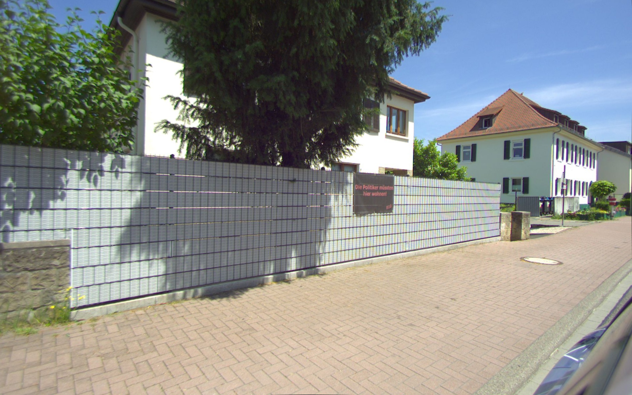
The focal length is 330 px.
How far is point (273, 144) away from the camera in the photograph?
5.08m

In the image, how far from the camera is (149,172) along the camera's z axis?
12.8 feet

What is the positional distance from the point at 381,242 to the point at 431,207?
78.2 inches

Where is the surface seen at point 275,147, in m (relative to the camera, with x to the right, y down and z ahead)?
(-0.59, -0.72, 5.24)

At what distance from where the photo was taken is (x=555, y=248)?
8884mm

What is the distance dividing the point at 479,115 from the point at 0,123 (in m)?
39.5

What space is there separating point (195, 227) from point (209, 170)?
754 mm

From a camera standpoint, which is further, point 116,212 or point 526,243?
point 526,243

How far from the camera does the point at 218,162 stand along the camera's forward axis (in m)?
4.51

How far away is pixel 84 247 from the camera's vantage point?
3.49 meters

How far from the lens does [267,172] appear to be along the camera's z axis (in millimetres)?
4928

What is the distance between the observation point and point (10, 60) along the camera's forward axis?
8.90 feet

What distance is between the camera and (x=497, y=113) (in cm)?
3484

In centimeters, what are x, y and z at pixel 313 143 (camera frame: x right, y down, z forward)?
(3, -81, 551)

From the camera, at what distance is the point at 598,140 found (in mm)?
43875

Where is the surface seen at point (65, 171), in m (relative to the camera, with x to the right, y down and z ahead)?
(-2.58, -0.22, 3.42)

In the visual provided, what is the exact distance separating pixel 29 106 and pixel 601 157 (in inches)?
2291

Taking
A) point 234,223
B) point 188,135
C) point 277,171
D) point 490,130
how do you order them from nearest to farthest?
point 188,135, point 234,223, point 277,171, point 490,130

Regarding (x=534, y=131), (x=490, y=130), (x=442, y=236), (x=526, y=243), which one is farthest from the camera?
(x=490, y=130)

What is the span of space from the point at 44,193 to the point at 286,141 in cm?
288

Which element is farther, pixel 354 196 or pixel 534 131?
pixel 534 131

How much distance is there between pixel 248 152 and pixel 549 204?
28.0m

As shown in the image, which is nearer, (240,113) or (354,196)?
(240,113)
